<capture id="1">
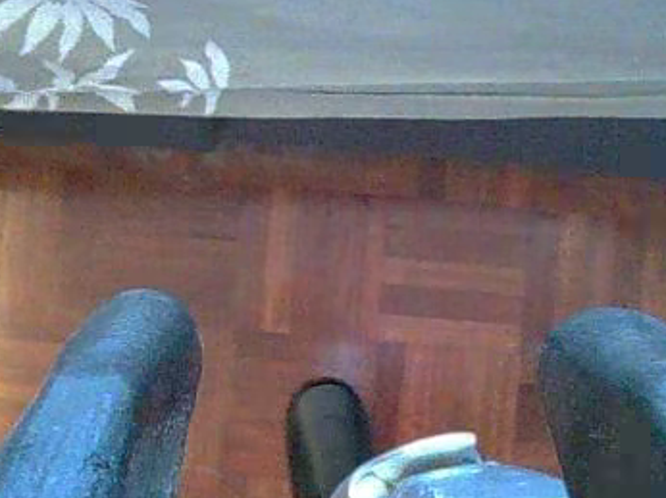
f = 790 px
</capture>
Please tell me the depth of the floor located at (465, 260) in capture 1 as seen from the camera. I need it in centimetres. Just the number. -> 67.4
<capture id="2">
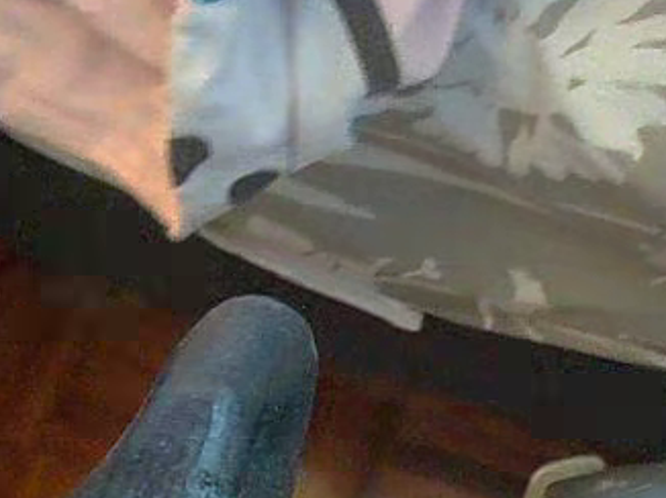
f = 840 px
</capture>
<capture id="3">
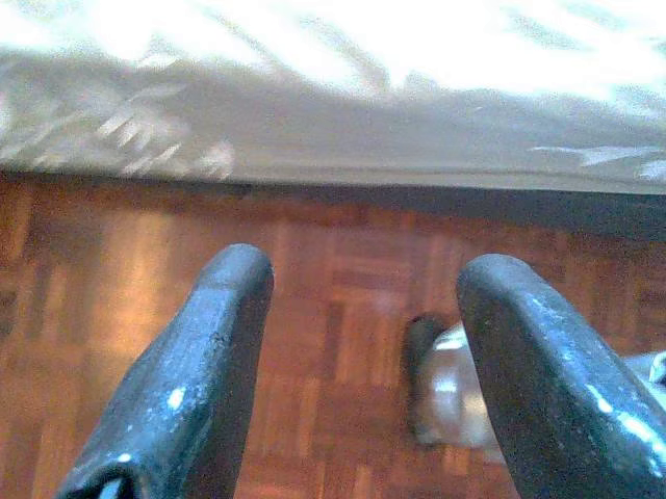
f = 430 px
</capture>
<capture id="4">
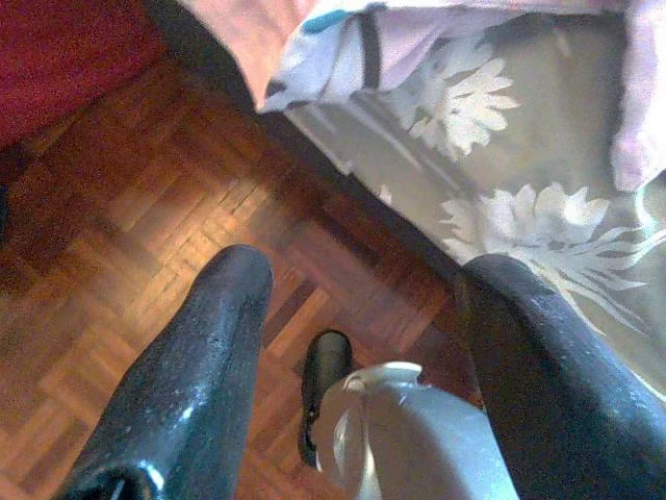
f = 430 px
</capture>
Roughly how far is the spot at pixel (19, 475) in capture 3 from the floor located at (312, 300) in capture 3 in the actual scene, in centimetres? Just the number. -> 52.6
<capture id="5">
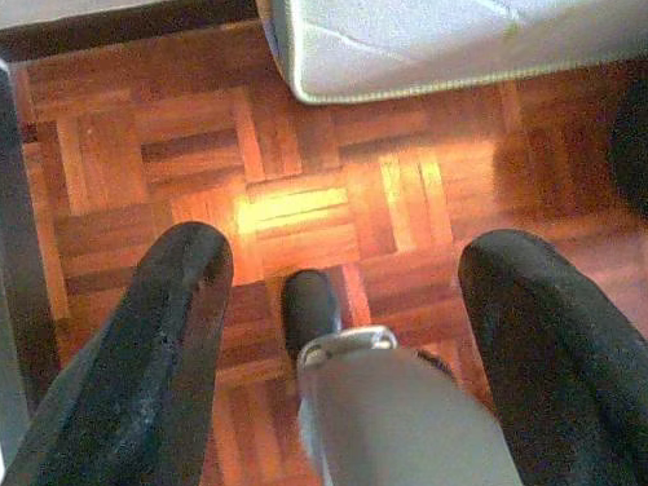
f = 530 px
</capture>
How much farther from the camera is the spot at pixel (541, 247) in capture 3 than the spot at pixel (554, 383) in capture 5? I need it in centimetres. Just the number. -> 61.0
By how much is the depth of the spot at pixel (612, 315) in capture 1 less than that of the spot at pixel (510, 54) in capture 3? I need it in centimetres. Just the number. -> 16.9
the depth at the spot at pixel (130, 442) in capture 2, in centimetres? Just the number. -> 7.0
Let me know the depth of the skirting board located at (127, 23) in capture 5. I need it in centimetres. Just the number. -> 59.9
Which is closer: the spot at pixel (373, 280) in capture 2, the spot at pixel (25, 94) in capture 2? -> spot at pixel (25, 94) in capture 2
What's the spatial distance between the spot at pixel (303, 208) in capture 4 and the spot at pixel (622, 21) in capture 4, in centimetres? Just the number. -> 48.8
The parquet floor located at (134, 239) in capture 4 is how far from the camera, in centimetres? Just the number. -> 63.3
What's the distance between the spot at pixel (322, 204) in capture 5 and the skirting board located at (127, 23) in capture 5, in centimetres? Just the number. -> 31.9
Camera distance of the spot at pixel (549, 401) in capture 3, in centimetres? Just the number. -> 6.3
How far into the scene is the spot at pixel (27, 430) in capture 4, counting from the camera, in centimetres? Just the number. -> 60.3
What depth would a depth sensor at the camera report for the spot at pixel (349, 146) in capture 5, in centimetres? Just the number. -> 66.5
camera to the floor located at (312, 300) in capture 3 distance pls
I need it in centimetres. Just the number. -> 66.6
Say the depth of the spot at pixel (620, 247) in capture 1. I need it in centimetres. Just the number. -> 68.1
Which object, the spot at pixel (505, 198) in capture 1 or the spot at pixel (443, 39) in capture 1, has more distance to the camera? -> spot at pixel (505, 198) in capture 1
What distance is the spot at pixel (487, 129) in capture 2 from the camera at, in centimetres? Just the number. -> 26.4
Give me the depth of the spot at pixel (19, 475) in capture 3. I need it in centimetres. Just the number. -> 65.0
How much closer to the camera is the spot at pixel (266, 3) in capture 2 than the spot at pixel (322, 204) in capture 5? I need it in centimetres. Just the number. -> 47.1
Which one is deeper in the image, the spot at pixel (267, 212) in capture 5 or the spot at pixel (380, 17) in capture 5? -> spot at pixel (267, 212) in capture 5
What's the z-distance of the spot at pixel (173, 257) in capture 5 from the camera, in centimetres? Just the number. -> 8.3
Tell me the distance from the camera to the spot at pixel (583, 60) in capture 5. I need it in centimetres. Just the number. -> 66.0
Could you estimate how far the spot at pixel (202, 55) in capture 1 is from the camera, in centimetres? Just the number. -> 37.2
